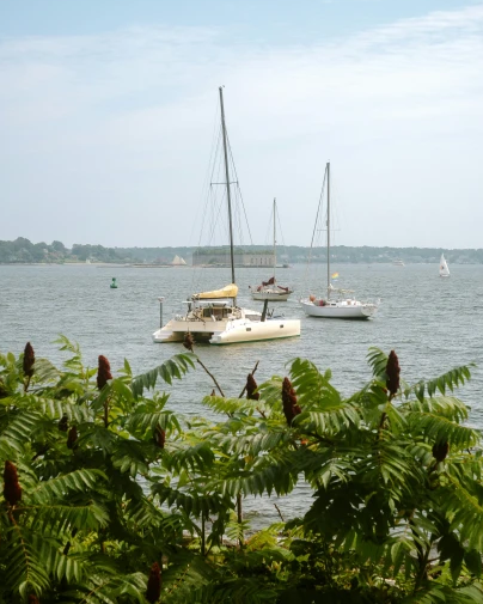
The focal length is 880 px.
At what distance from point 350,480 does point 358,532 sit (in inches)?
10.0

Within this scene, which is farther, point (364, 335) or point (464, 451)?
point (364, 335)

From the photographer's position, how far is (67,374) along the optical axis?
18.7 ft

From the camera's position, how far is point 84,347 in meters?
57.2

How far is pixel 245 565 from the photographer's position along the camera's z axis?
206 inches

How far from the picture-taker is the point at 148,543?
486 centimetres

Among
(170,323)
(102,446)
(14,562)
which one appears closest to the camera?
(14,562)

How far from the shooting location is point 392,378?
4.53m

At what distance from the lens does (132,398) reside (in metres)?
5.17

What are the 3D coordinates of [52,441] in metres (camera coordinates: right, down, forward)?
(-1.09, 0.81, 5.15)

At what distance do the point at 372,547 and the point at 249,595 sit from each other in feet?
2.20

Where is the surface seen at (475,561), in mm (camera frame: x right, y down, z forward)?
(1167, 1293, 4456)

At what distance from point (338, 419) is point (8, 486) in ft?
5.27

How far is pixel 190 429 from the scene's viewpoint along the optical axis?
608 cm

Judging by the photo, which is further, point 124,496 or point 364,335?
point 364,335

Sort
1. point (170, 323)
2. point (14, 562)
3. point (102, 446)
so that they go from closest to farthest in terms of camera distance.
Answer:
point (14, 562) → point (102, 446) → point (170, 323)

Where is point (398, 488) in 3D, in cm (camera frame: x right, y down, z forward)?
(75, 89, 425)

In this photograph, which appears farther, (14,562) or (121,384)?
(121,384)

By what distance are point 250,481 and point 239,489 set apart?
67mm

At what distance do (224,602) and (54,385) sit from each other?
1.95 meters

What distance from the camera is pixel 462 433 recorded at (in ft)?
14.6

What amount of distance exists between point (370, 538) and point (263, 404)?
4.45 ft

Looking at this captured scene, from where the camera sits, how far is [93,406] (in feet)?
16.4
